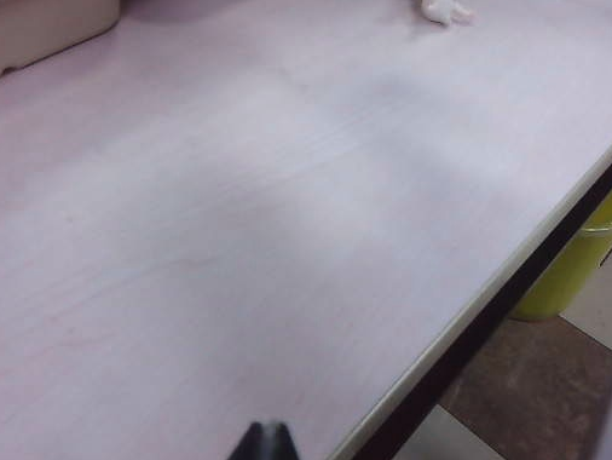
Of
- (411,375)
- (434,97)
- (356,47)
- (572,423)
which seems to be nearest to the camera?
(411,375)

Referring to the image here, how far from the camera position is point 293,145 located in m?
0.25

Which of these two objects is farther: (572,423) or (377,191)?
(572,423)

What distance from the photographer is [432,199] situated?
23.0cm

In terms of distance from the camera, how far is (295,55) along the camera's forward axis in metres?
0.30

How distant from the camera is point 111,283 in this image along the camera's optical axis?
205 mm

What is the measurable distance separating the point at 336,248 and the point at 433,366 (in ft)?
0.18

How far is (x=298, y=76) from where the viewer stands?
287 millimetres

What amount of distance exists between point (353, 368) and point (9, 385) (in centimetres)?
11.1

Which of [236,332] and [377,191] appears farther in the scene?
[377,191]

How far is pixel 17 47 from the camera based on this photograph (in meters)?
0.28

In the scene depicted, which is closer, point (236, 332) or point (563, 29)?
point (236, 332)

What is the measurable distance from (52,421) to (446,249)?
0.15 meters

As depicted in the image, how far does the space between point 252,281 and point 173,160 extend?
0.08m

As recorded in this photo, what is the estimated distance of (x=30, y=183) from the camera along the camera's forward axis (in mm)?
239

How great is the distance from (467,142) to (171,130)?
0.455 feet

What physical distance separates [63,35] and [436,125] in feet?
0.65

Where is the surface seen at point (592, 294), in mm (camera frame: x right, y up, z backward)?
(523, -118, -993)

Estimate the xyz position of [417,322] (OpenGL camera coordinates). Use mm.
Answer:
(39, -33, -193)

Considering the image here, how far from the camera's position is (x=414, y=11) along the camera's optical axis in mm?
329

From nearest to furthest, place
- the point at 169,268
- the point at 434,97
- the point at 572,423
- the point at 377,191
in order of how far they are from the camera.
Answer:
1. the point at 169,268
2. the point at 377,191
3. the point at 434,97
4. the point at 572,423

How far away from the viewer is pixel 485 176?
0.24 meters

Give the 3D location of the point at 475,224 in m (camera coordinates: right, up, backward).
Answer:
(0.069, 0.002, -0.221)
